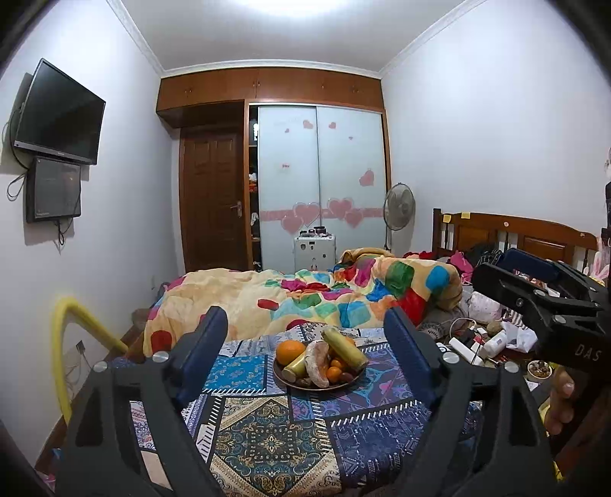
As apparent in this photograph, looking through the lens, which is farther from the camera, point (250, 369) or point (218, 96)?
point (218, 96)

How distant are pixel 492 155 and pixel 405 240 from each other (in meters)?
1.32

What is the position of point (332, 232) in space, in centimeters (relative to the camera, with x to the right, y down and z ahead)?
(26.8, -14.8, 241.6)

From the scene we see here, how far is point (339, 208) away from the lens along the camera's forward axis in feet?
7.88

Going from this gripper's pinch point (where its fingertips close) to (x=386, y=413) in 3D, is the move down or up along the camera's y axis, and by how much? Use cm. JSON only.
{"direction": "down", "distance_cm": 24.6}

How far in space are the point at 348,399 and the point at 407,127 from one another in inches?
93.76

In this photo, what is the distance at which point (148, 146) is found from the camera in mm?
1828

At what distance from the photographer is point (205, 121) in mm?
2414

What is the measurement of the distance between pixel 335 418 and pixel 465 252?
150.9 centimetres

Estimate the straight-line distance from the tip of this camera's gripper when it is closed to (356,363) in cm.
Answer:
34.1

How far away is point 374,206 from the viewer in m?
2.46

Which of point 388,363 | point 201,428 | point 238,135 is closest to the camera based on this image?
point 201,428

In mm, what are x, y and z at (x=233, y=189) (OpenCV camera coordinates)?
(-891, -697, 2737)

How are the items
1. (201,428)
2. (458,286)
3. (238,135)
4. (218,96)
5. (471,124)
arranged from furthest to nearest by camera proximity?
(238,135) > (218,96) > (471,124) > (458,286) > (201,428)

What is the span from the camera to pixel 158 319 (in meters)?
0.73

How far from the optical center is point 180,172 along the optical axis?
2580mm

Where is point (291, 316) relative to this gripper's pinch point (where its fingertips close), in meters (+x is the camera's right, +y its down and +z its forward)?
(-0.046, 0.191, 0.604)

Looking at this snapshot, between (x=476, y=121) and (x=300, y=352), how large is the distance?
1.74 metres

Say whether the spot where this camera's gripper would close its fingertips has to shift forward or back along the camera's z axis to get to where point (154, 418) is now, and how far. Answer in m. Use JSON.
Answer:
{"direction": "back", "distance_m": 0.085}

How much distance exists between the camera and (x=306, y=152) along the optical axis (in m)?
2.28

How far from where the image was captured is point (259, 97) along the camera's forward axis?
2.05 meters

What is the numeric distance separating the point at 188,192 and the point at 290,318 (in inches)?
100.71

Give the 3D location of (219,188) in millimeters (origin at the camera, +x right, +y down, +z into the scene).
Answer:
(-1075, -714, 2704)

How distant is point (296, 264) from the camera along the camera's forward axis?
2059mm

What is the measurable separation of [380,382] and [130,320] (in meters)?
1.87

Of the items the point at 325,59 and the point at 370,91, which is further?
the point at 370,91

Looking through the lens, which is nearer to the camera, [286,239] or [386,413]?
[386,413]
